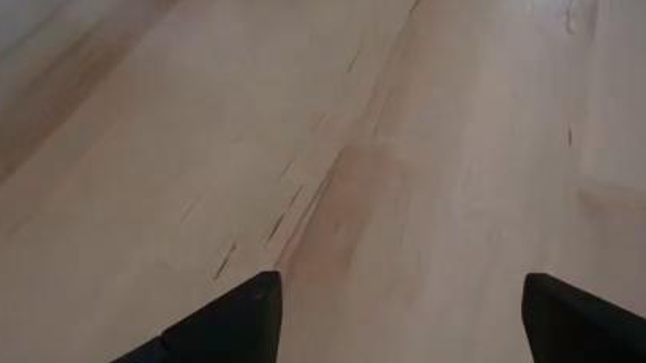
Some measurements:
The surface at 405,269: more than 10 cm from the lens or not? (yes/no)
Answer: Yes
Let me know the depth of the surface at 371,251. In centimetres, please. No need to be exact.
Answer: 18 cm or so.
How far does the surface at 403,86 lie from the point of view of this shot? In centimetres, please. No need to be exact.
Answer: It's roughly 23 cm from the lens.
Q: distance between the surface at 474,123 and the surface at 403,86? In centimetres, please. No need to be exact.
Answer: ~4 cm
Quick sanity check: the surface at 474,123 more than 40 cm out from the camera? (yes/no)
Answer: No
